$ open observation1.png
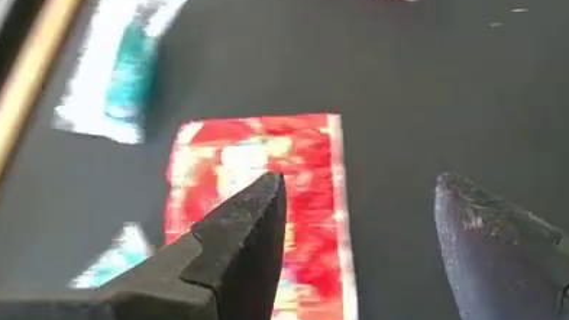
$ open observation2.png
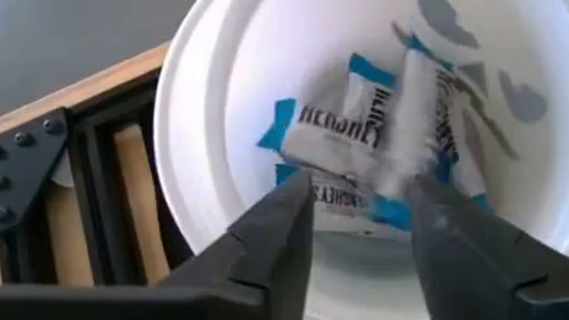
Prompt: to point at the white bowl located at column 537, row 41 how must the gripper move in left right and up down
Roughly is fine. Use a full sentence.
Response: Aligning the claw with the white bowl located at column 537, row 41 in the gripper's frame takes 7 cm to the right and 2 cm up.

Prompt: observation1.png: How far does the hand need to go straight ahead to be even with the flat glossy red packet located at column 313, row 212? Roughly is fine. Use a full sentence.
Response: Along the gripper's pointing direction, the flat glossy red packet located at column 313, row 212 lies ahead of the fingertips by 6 cm.

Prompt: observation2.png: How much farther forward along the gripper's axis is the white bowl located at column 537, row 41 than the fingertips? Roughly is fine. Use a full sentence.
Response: The forward offset of the white bowl located at column 537, row 41 from the gripper's fingertips along the tool axis is 7 cm.

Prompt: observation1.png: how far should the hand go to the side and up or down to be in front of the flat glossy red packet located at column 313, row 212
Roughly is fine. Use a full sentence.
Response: The end effector points straight at the flat glossy red packet located at column 313, row 212 after shifting 1 cm to the left and 4 cm down.

